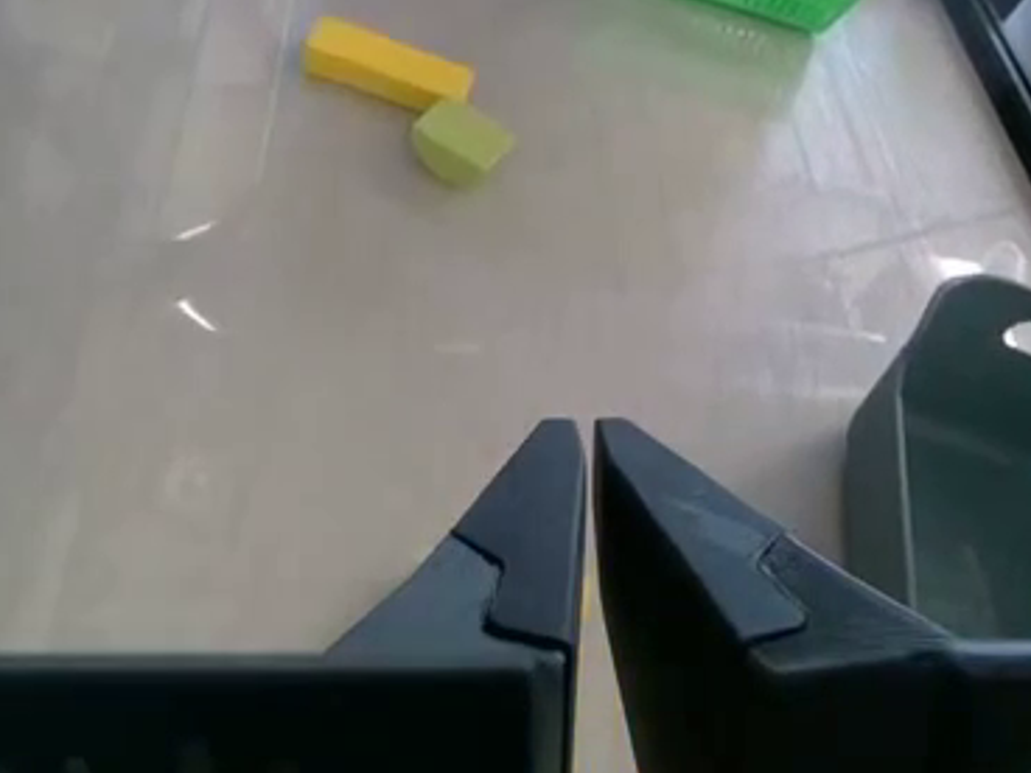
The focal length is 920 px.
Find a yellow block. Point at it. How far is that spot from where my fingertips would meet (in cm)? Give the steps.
Where the fingertips would meet: at (607, 467), depth ≈ 10.9 cm
Yellow block: at (360, 57), depth ≈ 39.1 cm
Ahead = object depth - fingertip depth = 39.1 - 10.9 = 28.2 cm
Right of the fingertips ≈ -7.8 cm
Down from the fingertips ≈ -12.7 cm
Distance = √(ahead² + right² + down²) = √(28.2² + (-7.8)² + (-12.7)²) = 31.9 cm
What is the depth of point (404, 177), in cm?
38.0
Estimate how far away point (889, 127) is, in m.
0.51
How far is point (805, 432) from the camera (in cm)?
36.5
